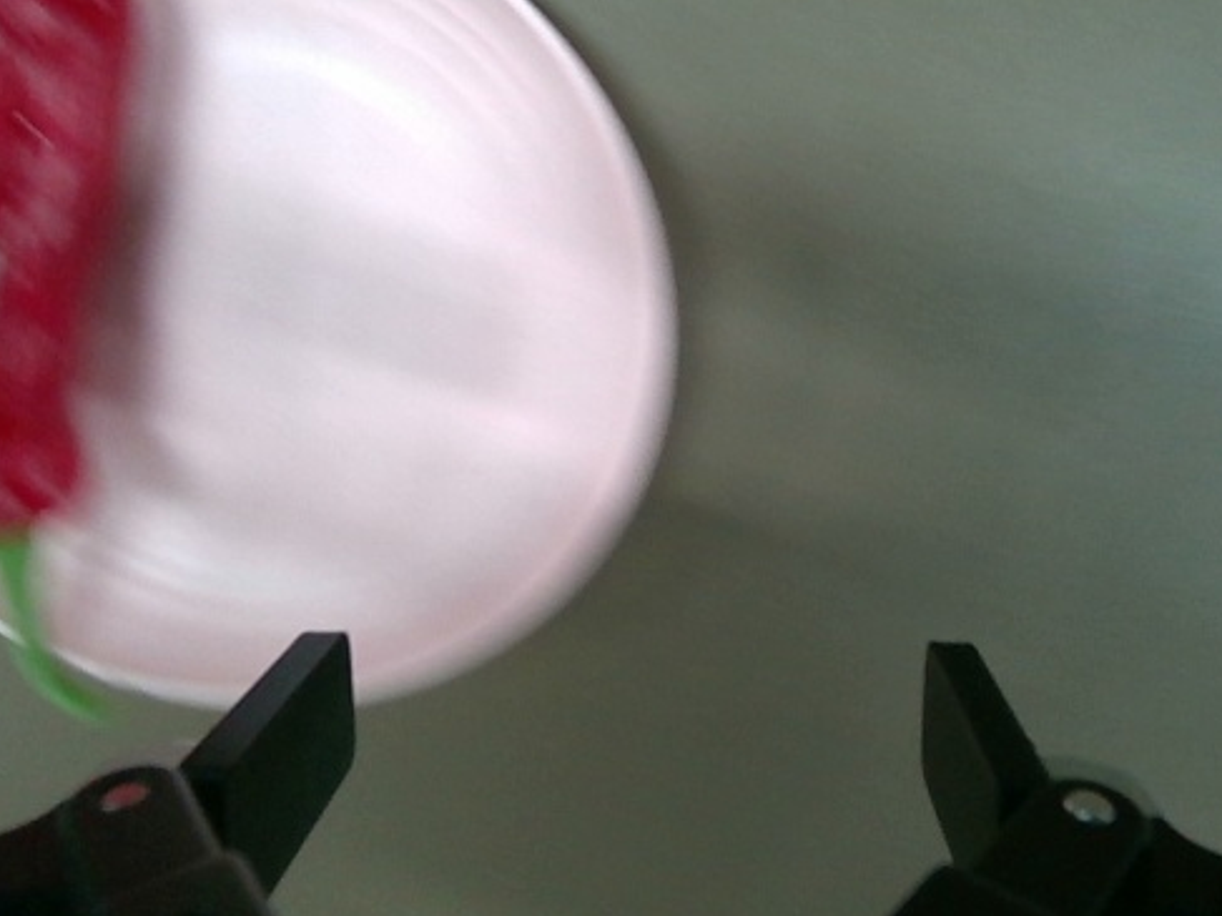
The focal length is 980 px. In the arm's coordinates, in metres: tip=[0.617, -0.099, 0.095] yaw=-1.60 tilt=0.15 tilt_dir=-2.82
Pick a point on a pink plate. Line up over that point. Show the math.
Pink plate: at (445, 292)
Going straight down, the gripper lands at: (642, 481)
Offset right in the image: about -0.046 m
Offset up in the image: about 0.054 m
Image right, in the arm's axes = (cos(yaw), sin(yaw)) = (cos(-1.60), sin(-1.60)) = (-0.029, -1.000)
Image up, in the arm's axes = (-sin(yaw), cos(yaw)) = (1.000, -0.029)
Move = offset right * image right + offset up * image up = -0.046 * (-0.029, -1.000) + 0.054 * (1.000, -0.029) = (0.055, 0.044) m
New position = tip + move = (0.617, -0.099) + (0.055, 0.044) = (0.672, -0.055) m
Length of the move = sqrt(0.055^2 + 0.044^2) = 0.070 m
Lined up before the move (within 0.02 m)? 0.070 >= 0.02, so no
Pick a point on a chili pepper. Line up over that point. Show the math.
Chili pepper: at (6, 282)
Going straight down, the gripper lands at: (642, 481)
Offset right in the image: about -0.130 m
Offset up in the image: about 0.064 m
Image right, in the arm's axes = (cos(yaw), sin(yaw)) = (cos(-1.60), sin(-1.60)) = (-0.029, -1.000)
Image up, in the arm's axes = (-sin(yaw), cos(yaw)) = (1.000, -0.029)
Move = offset right * image right + offset up * image up = -0.130 * (-0.029, -1.000) + 0.064 * (1.000, -0.029) = (0.068, 0.128) m
New position = tip + move = (0.617, -0.099) + (0.068, 0.128) = (0.685, 0.029) m
Length of the move = sqrt(0.068^2 + 0.128^2) = 0.145 m
Lined up before the move (within 0.02 m)? 0.145 >= 0.02, so no
